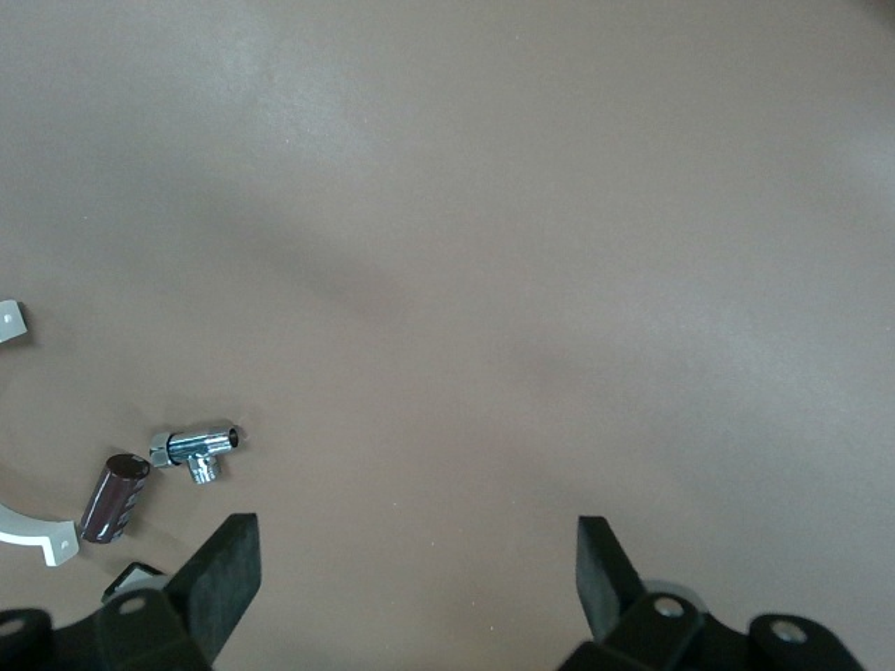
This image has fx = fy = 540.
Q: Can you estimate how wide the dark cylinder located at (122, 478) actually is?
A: I'd say 0.027 metres.
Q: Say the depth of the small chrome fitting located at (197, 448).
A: It's 0.383 metres away.
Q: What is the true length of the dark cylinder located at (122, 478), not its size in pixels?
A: Around 0.066 metres long.
